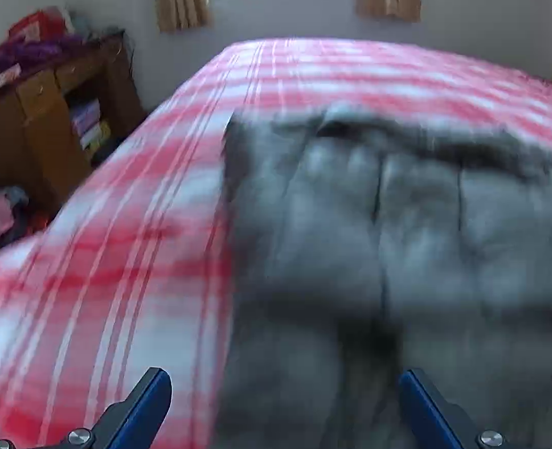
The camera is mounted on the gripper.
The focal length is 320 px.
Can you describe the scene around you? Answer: A grey garment is laid out on a bed with a red and white checked cover, and the tips of your gripper show at the bottom of the view. A brown wooden desk with assorted things on and inside it stands to the left. The view is blurred, and parts of curtains can be seen against the pale wall at the back.
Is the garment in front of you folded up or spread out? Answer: Spread out
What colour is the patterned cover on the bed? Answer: The cover on the bed is red and white.
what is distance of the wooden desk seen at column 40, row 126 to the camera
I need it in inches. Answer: ~41.1 in
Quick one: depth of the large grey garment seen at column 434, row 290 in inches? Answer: ~6.3 in
